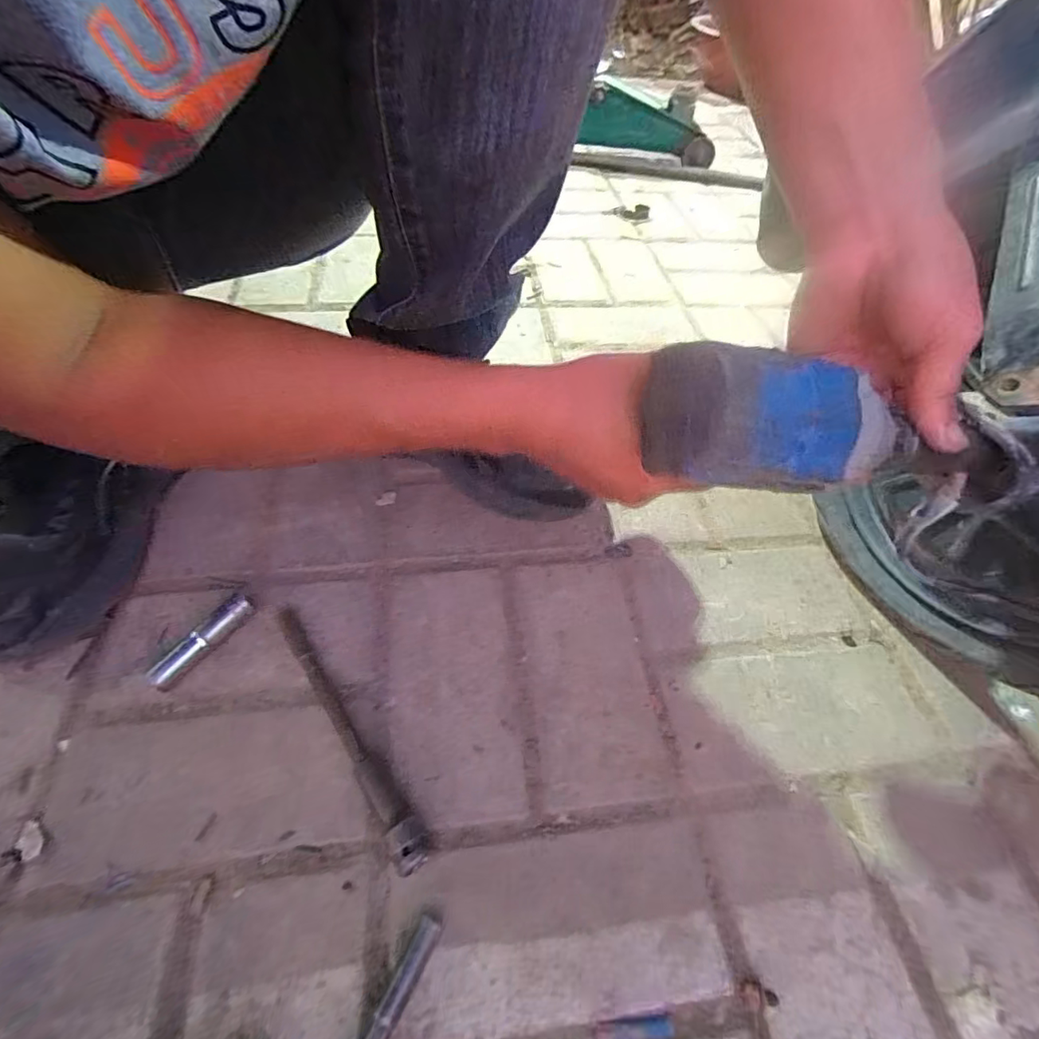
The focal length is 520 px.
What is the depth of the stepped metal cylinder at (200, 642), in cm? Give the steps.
Opposite edges: (151, 686), (251, 598)
Real size parallel to the image plane ≈ 9.7 cm
Apparent size = √((251 − 151)² + (686 − 598)²) = 133 px
Distance = focal length × real size / apparent size = 520 × 9.7 / 133 = 37.9 cm
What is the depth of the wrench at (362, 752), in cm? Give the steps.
Opposite edges: (289, 605), (416, 870)
Real size parallel to the image plane ≈ 19.6 cm
Apparent size = √((416 − 289)² + (870 − 605)²) = 294 px
Distance = focal length × real size / apparent size = 520 × 19.6 / 294 = 34.7 cm
